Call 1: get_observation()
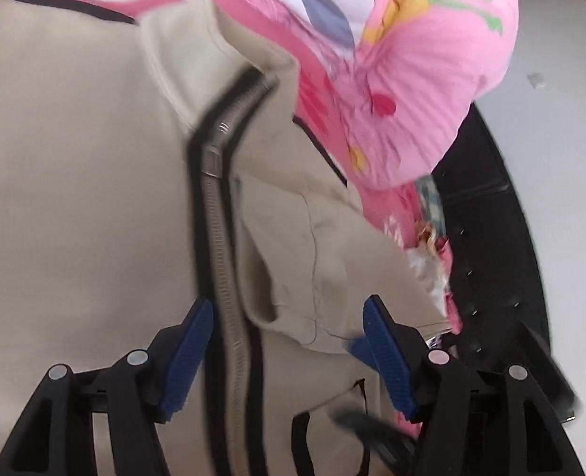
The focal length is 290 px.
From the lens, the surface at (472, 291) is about eighty-seven centimetres away.
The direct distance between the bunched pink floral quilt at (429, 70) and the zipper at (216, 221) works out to forty-one centimetres.
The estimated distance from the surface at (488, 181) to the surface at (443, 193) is twenty-one centimetres.
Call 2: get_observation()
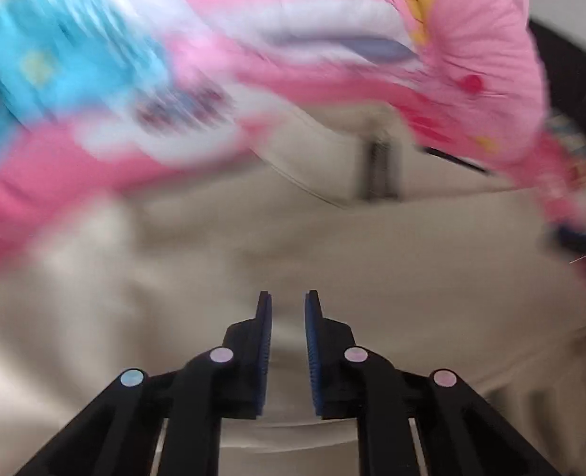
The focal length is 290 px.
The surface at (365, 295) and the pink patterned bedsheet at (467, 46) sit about forty-five centimetres from each other.
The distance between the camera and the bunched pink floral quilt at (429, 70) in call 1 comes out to thirty-six centimetres.
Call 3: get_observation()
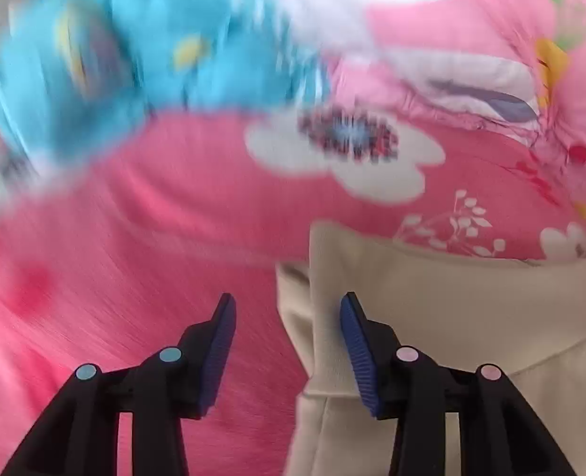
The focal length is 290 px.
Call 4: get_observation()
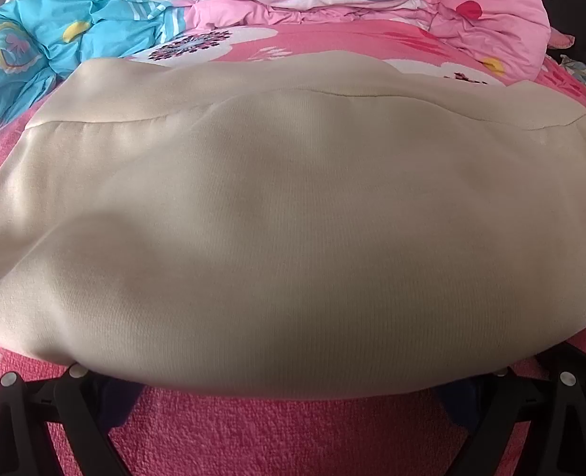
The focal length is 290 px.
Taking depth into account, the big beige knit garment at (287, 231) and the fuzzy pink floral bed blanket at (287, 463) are nine centimetres apart.
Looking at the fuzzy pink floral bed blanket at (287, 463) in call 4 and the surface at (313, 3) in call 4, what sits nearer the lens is the fuzzy pink floral bed blanket at (287, 463) in call 4.
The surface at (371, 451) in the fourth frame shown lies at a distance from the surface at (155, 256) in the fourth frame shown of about eleven centimetres.
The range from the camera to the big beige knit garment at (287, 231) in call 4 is eight centimetres.
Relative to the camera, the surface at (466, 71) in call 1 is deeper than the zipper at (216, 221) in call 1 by eighteen centimetres.
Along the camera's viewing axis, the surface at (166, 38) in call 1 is thirteen centimetres out.
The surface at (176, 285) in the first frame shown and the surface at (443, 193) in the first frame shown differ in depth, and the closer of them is the surface at (176, 285) in the first frame shown.
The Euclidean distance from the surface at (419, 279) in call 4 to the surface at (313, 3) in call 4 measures sixty-seven centimetres.
